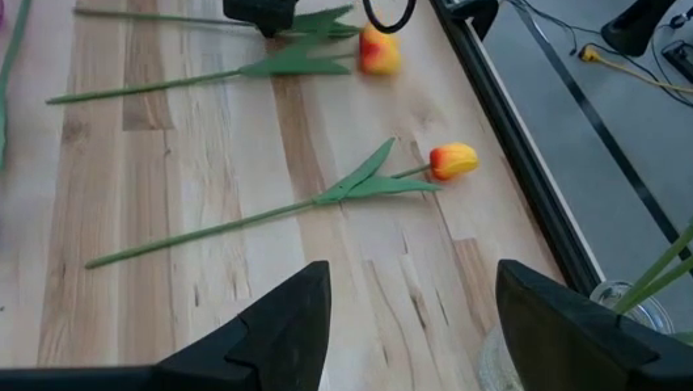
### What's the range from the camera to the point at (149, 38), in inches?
Its depth is about 17.1in.

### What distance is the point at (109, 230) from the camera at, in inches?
I'd estimate 12.7in.

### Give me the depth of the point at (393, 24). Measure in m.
Somewhere near 0.514m.

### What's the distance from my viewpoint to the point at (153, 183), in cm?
The point at (153, 183) sits about 35.0cm away.

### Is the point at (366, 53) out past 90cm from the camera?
no

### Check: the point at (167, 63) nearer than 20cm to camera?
no

